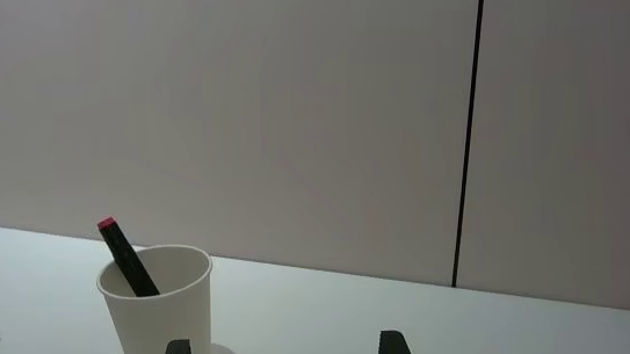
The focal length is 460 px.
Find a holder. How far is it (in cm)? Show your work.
Location: (158, 313)
Endpoints: (114, 326), (210, 326)
Size in pixels = 210 - 114 = 96 px
Real size: about 7.3 cm
Depth = focal length * real size / size in pixels = 460 * 7.3 / 96 = 35.0 cm
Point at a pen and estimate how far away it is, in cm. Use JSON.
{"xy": [127, 257], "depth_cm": 37.2}
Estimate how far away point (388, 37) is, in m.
0.449
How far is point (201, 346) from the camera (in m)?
0.362
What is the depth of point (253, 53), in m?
0.504
